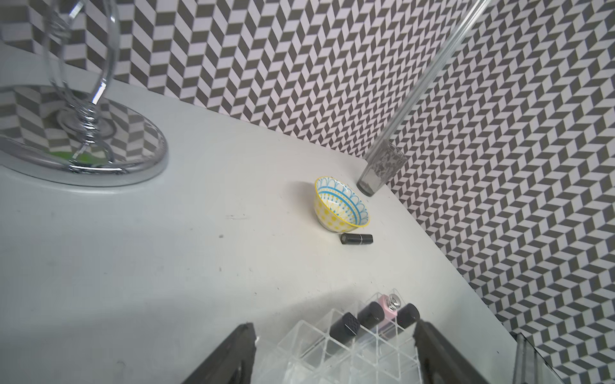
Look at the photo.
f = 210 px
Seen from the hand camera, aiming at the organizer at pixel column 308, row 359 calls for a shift down.
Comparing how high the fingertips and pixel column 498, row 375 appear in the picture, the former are higher.
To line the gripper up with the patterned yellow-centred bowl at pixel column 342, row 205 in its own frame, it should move 3.5 centimeters to the right and 11.3 centimeters down.
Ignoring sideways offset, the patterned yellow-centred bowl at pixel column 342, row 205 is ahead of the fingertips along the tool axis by 33.7 centimeters.
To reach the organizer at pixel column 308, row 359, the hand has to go left.
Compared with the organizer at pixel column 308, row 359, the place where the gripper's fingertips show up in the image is higher.
